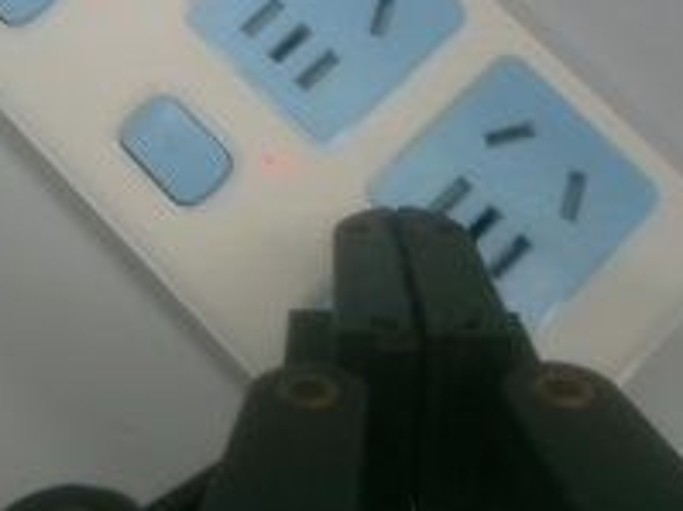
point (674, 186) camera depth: 0.120 meters.
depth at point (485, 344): 0.077 meters.
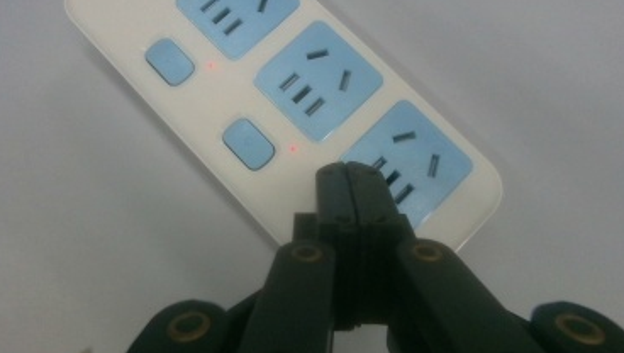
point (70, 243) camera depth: 0.150 meters.
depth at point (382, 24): 0.166 meters.
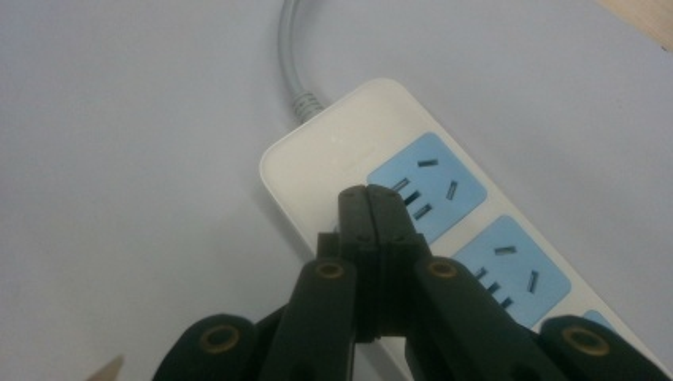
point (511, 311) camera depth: 0.119 meters.
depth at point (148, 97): 0.174 meters.
